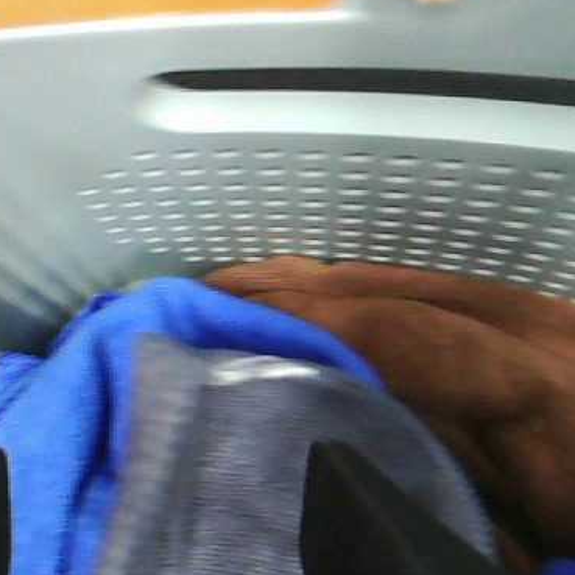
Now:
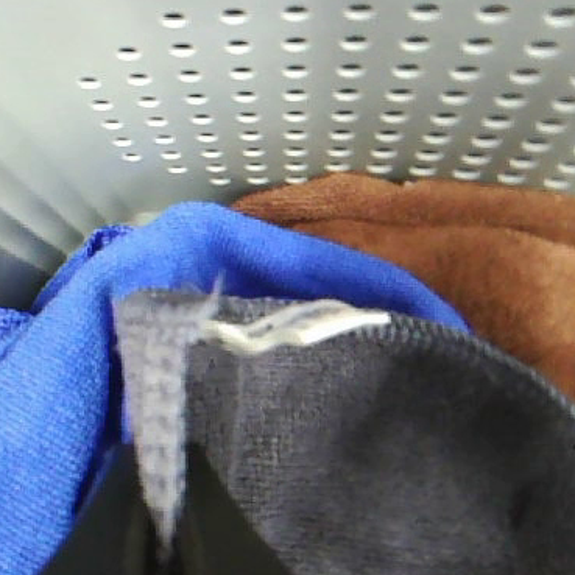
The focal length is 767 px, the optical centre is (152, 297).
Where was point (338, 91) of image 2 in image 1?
[272, 199]
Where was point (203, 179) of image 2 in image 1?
[178, 257]
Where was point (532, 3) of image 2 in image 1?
[384, 152]
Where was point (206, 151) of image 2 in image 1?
[179, 237]
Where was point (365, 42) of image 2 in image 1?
[281, 170]
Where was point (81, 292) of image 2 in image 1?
[83, 342]
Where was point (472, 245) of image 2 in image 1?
[386, 312]
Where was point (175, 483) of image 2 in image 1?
moved
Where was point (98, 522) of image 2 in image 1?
on the gripper
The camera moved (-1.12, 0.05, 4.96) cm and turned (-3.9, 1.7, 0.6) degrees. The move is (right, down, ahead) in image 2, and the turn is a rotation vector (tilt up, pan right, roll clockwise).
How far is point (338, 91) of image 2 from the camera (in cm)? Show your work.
In image 1: (272, 199)
Lens distortion: small
Without the rotation = (272, 199) rotated by (3.9, -1.7, -0.6) degrees = (249, 145)
Shift in x = 249 − 338 = -89 px
Pixels from centre = 249 − 152 = 97 px
Depth = (focal length × move right − pixels from centre × move ahead) ÷ shift = (767 × (-1.12) − 97 × 4.96) ÷ (-89) = (-859.04 − 481.12) ÷ (-89) = -1340.16 ÷ (-89) = 15.1 cm
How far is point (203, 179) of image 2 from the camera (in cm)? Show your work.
In image 1: (178, 257)
Lens distortion: small
Without the rotation = (178, 257) rotated by (3.9, -1.7, -0.6) degrees = (155, 204)
Shift in x = 155 − 203 = -48 px
Pixels from centre = 155 − 152 = 3 px
Depth = (focal length × move right − pixels from centre × move ahead) ÷ shift = (767 × (-1.12) − 3 × 4.96) ÷ (-48) = (-859.04 − 14.88) ÷ (-48) = -873.92 ÷ (-48) = 18.2 cm
